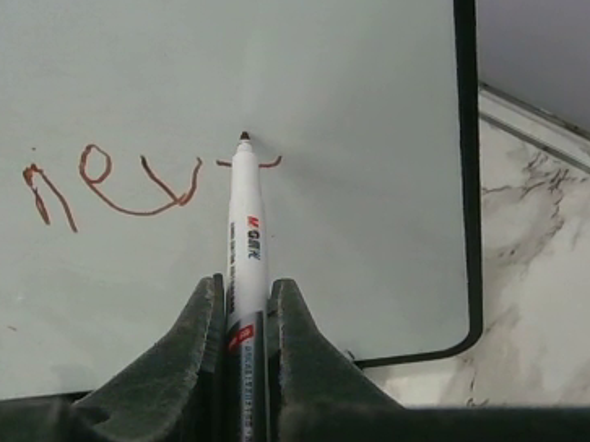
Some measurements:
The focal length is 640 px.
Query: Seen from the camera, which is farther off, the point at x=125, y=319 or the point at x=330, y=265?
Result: the point at x=125, y=319
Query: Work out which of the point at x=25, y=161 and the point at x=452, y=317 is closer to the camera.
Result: the point at x=25, y=161
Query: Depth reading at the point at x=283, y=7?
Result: 16.8cm
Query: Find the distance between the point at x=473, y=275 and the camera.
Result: 23.0cm
